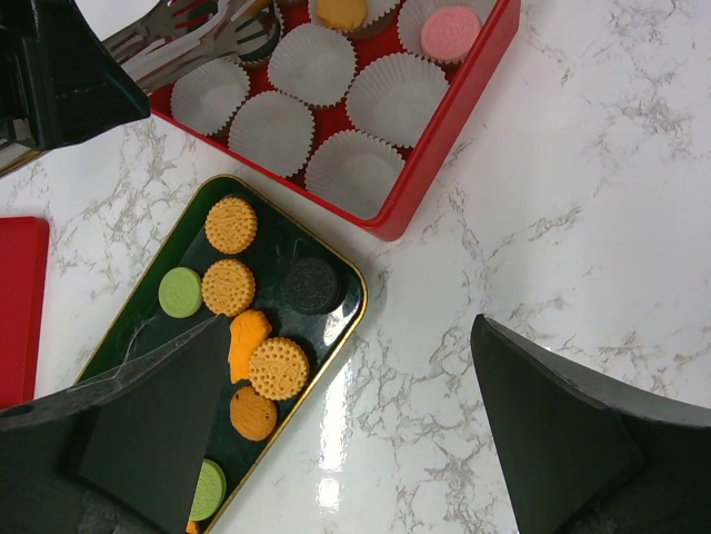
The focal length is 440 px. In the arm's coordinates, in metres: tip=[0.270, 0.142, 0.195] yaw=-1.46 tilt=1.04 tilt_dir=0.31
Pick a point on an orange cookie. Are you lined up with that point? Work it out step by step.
Orange cookie: at (278, 362)
Spot straight below the gripper: (429, 329)
Gap right in the picture ≈ -0.112 m
Gap up in the picture ≈ -0.024 m
Picture right, in the arm's axes = (cos(yaw), sin(yaw)) = (cos(-1.46), sin(-1.46)) = (0.111, -0.994)
Picture up, in the arm's axes = (-sin(yaw), cos(yaw)) = (0.994, 0.111)
Move = gap right · picture right + gap up · picture up = -0.112 · (0.111, -0.994) + (-0.024) · (0.994, 0.111) = (-0.036, 0.109) m
Goal = tip + move = (0.270, 0.142) + (-0.036, 0.109) = (0.234, 0.251) m
Length of the move = √((-0.036)² + 0.109²) = 0.115 m
Lined up (within 0.02 m)? 0.115 ≥ 0.02, so no
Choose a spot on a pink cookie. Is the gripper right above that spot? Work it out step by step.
Pink cookie: at (450, 32)
Spot straight below the gripper: (429, 329)
Gap right in the picture ≈ 0.027 m
Gap up in the picture ≈ 0.221 m
Picture right, in the arm's axes = (cos(yaw), sin(yaw)) = (cos(-1.46), sin(-1.46)) = (0.111, -0.994)
Picture up, in the arm's axes = (-sin(yaw), cos(yaw)) = (0.994, 0.111)
Move = gap right · picture right + gap up · picture up = 0.027 · (0.111, -0.994) + 0.221 · (0.994, 0.111) = (0.223, -0.002) m
Goal = tip + move = (0.270, 0.142) + (0.223, -0.002) = (0.493, 0.140) m
Length of the move = √(0.223² + (-0.002)²) = 0.223 m
Lined up (within 0.02 m)? 0.223 ≥ 0.02, so no
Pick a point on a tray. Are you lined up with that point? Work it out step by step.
Tray: at (141, 327)
Spot straight below the gripper: (429, 329)
Gap right in the picture ≈ -0.262 m
Gap up in the picture ≈ 0.003 m
Picture right, in the arm's axes = (cos(yaw), sin(yaw)) = (cos(-1.46), sin(-1.46)) = (0.111, -0.994)
Picture up, in the arm's axes = (-sin(yaw), cos(yaw)) = (0.994, 0.111)
Move = gap right · picture right + gap up · picture up = -0.262 · (0.111, -0.994) + 0.003 · (0.994, 0.111) = (-0.026, 0.261) m
Goal = tip + move = (0.270, 0.142) + (-0.026, 0.261) = (0.244, 0.403) m
Length of the move = √((-0.026)² + 0.261²) = 0.262 m
Lined up (within 0.02 m)? 0.262 ≥ 0.02, so no
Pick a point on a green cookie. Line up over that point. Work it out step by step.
Green cookie: at (179, 292)
Spot straight below the gripper: (429, 329)
Gap right in the picture ≈ -0.214 m
Gap up in the picture ≈ 0.034 m
Picture right, in the arm's axes = (cos(yaw), sin(yaw)) = (cos(-1.46), sin(-1.46)) = (0.111, -0.994)
Picture up, in the arm's axes = (-sin(yaw), cos(yaw)) = (0.994, 0.111)
Move = gap right · picture right + gap up · picture up = -0.214 · (0.111, -0.994) + 0.034 · (0.994, 0.111) = (0.010, 0.216) m
Goal = tip + move = (0.270, 0.142) + (0.010, 0.216) = (0.280, 0.358) m
Length of the move = √(0.010² + 0.216²) = 0.216 m
Already lined up (within 0.02 m)? 0.216 ≥ 0.02, so no
